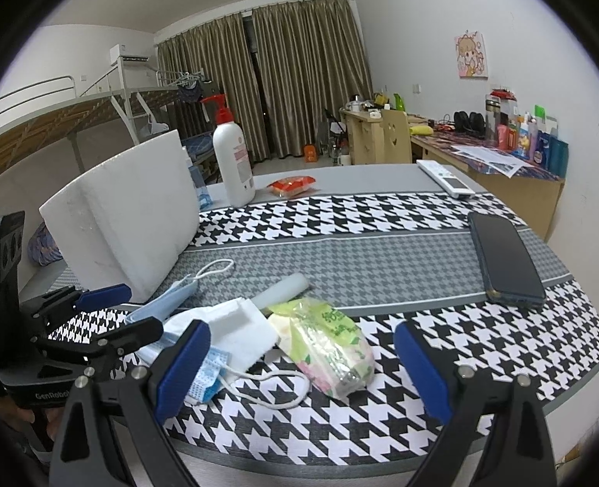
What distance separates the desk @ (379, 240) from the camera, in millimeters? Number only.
264
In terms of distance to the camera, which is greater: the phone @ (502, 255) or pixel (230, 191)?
pixel (230, 191)
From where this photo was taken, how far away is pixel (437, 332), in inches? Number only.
6.0
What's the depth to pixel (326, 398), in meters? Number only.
0.129
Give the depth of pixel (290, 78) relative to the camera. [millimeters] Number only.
3003
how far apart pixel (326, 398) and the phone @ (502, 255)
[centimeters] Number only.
22.9
